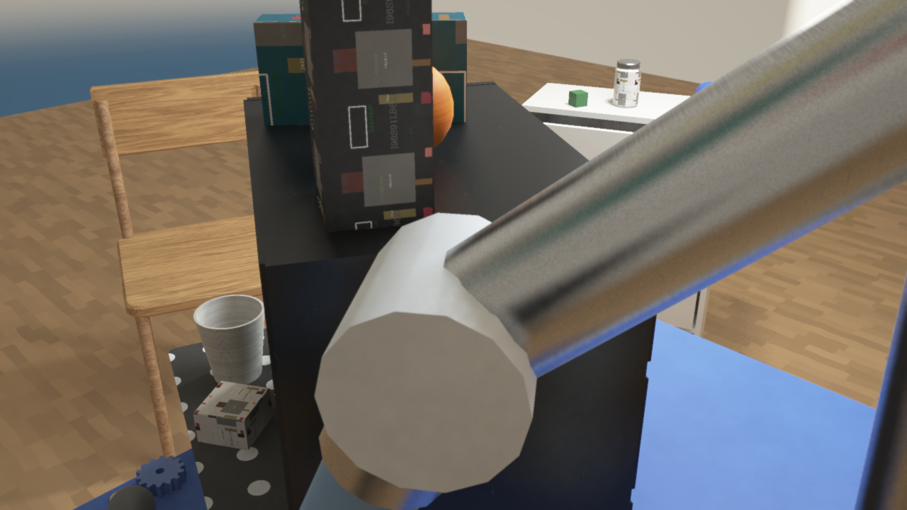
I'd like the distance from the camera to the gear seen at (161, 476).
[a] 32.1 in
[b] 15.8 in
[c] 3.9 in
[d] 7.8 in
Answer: a
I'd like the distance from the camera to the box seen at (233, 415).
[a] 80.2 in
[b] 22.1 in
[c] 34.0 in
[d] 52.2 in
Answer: c
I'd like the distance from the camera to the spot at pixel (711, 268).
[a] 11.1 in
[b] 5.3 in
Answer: a
